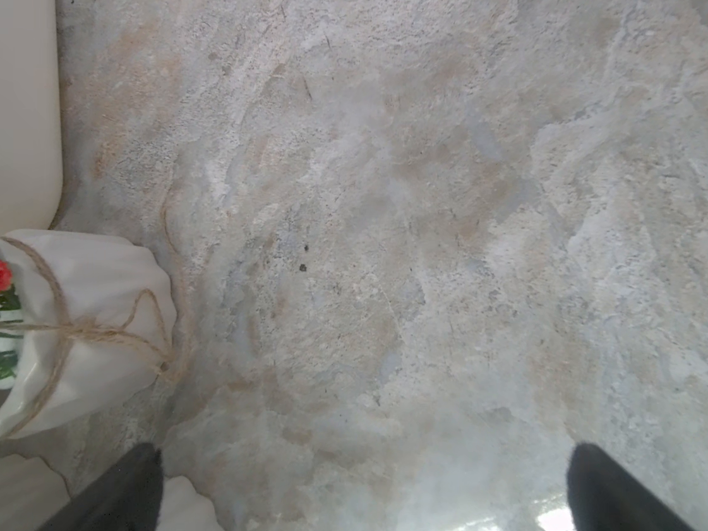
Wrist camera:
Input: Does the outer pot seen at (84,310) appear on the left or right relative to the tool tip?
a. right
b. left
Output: b
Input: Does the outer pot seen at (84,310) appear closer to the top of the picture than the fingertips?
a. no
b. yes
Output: b
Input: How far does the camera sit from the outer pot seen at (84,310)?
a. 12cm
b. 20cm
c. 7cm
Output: b
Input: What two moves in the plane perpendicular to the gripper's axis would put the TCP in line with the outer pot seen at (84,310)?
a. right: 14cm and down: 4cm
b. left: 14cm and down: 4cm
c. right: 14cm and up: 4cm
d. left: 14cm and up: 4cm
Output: b
